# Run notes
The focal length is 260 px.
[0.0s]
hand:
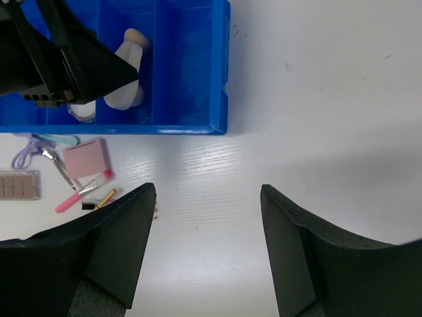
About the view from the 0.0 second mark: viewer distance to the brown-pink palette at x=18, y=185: 44.4 cm.
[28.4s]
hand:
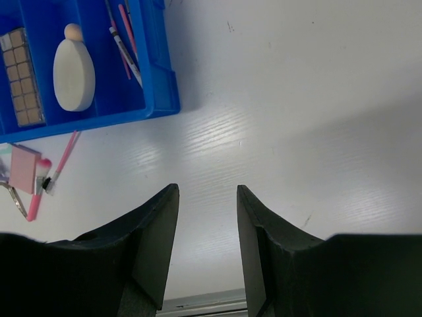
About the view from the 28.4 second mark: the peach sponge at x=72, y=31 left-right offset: 18.2 cm to the left.
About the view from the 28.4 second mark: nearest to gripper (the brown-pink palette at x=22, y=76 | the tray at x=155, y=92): The tray.
